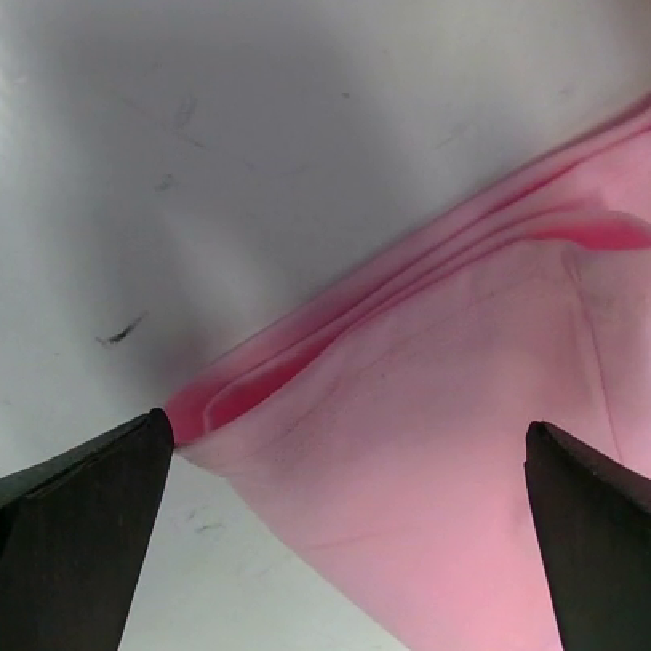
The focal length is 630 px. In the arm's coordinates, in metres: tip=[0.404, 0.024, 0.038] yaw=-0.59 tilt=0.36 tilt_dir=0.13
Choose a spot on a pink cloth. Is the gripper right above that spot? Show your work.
Pink cloth: at (367, 421)
Where the gripper would land: (322, 366)
Error right in the image ≈ 0.013 m
Error up in the image ≈ -0.024 m
Image right, in the arm's axes = (cos(yaw), sin(yaw)) = (cos(-0.59), sin(-0.59)) = (0.831, -0.556)
Image up, in the arm's axes = (-sin(yaw), cos(yaw)) = (0.556, 0.831)
Move = error right × image right + error up × image up = 0.013 × (0.831, -0.556) + (-0.024) × (0.556, 0.831) = (-0.003, -0.027) m
Target = tip + move = (0.404, 0.024) + (-0.003, -0.027) = (0.401, -0.003) m
Distance to move = √((-0.003)² + (-0.027)²) = 0.027 m
Lined up (within 0.02 m)? 0.027 ≥ 0.02, so no
